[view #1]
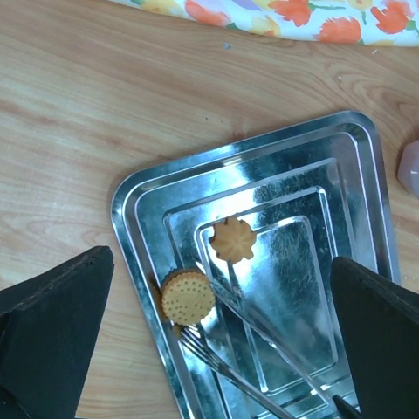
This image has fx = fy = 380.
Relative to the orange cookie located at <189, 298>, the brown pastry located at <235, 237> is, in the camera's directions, 4.1 centimetres right, 5.4 centimetres up and 0.6 centimetres forward.
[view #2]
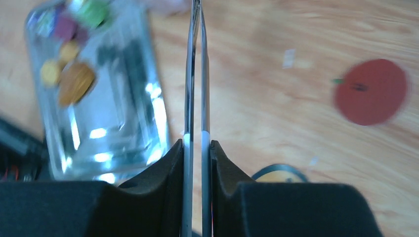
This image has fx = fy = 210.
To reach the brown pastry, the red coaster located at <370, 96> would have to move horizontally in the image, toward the left.
